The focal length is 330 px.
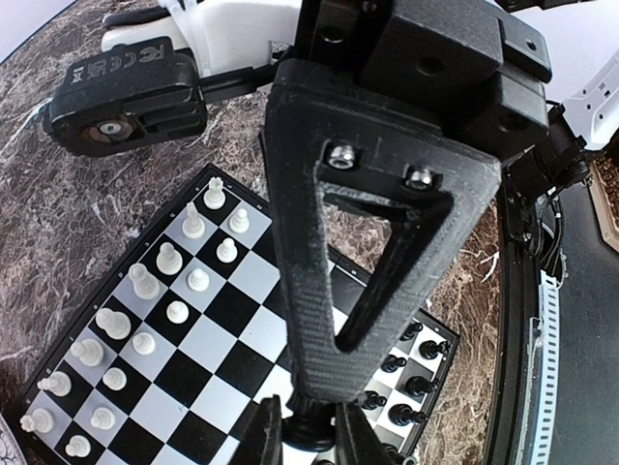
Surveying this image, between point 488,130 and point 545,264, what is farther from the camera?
point 545,264

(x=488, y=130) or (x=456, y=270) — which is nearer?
(x=488, y=130)

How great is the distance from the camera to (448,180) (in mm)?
72

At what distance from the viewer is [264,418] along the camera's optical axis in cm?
7.7

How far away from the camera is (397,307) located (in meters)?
0.076

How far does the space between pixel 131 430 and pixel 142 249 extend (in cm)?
13.6

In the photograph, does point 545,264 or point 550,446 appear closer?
point 550,446

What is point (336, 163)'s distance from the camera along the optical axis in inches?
2.83

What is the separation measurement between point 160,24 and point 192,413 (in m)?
0.224

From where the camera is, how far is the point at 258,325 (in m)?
0.238

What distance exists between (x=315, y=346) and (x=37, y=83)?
0.437 metres

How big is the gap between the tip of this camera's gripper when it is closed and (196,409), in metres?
0.148

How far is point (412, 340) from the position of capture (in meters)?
0.265

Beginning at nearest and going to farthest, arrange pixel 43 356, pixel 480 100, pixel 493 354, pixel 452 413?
pixel 480 100 < pixel 43 356 < pixel 452 413 < pixel 493 354

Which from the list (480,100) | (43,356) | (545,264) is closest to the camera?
(480,100)

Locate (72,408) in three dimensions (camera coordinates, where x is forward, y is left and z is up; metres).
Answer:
(0.174, 0.163, -0.123)

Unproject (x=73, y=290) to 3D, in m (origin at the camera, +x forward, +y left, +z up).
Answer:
(0.222, 0.184, -0.045)

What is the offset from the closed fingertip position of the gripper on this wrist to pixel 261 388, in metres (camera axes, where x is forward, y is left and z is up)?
(0.127, 0.031, -0.057)

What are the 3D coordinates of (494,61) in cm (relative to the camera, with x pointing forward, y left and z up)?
(5.5, -4.0, 3.6)

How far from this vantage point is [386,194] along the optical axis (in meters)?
0.081

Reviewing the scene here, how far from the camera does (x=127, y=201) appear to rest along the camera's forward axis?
0.264 metres

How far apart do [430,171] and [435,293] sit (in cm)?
27.0

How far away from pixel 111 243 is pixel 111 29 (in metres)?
0.208

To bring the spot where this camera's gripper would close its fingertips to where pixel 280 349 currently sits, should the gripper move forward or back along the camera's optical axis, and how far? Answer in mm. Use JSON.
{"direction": "forward", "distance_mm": 142}

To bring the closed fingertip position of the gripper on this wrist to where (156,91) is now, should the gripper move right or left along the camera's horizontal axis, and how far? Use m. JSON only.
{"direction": "left", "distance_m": 0.043}

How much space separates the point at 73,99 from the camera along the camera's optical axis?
0.077 metres

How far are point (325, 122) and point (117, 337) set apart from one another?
21.1 cm
